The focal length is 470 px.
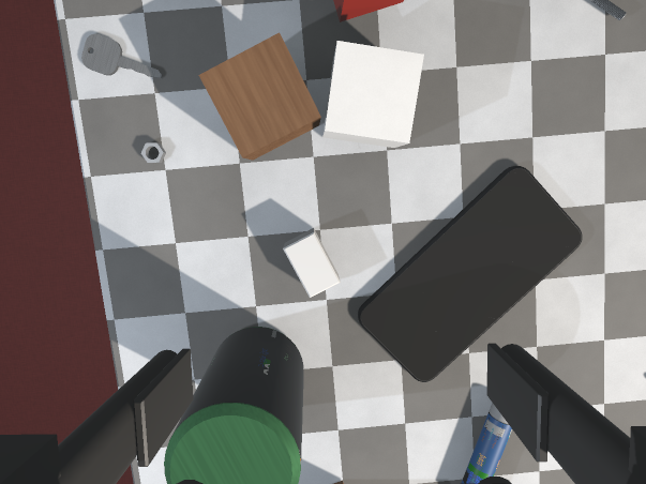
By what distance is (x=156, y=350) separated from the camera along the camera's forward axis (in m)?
0.34

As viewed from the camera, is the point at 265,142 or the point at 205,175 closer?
the point at 265,142

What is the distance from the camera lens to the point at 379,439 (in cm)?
35.6

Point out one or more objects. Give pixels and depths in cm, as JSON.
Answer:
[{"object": "key", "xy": [110, 58], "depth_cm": 30.9}, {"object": "can", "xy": [243, 416], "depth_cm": 22.1}, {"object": "marker", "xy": [487, 448], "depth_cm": 34.1}, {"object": "nut", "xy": [147, 155], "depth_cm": 31.7}, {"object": "block", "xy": [311, 262], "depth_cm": 30.8}, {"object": "phone", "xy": [470, 274], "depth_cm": 33.1}]

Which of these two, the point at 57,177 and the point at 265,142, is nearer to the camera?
the point at 265,142

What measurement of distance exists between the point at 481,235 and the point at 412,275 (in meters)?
0.06

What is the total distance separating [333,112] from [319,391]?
20.0 centimetres

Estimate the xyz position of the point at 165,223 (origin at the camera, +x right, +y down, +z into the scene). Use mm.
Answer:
(-109, -13, 328)

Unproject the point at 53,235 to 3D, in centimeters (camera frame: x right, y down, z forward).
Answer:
(-60.1, -1.5, 105.6)

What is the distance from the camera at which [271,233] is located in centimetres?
33.2

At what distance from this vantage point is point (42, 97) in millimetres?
1014

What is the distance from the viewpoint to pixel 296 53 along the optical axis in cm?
31.5

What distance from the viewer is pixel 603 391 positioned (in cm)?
35.5

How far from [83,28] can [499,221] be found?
30.5 centimetres

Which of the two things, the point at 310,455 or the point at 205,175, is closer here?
the point at 205,175

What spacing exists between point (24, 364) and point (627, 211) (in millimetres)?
1223

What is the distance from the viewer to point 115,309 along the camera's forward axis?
33.6cm

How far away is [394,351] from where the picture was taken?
1.108 feet
